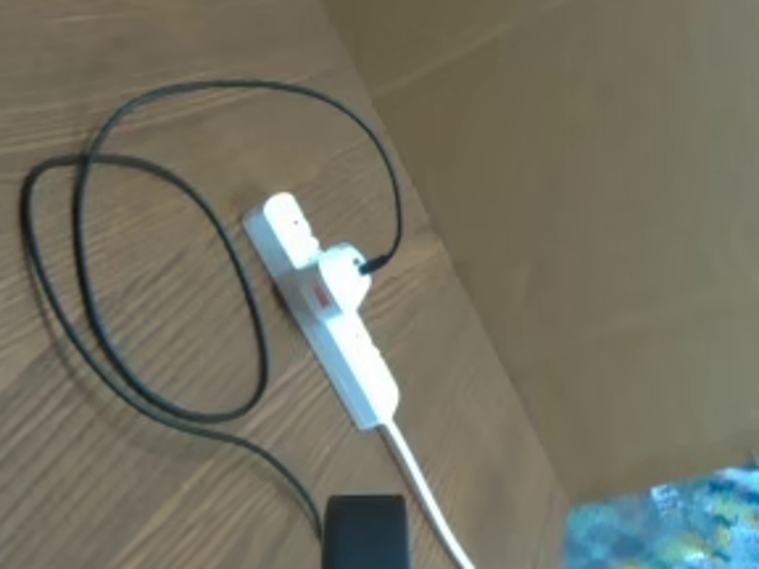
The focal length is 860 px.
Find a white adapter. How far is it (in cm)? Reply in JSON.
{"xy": [322, 280], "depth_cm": 66.0}
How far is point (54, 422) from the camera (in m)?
0.448
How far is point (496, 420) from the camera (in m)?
1.012
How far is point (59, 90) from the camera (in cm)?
54.0
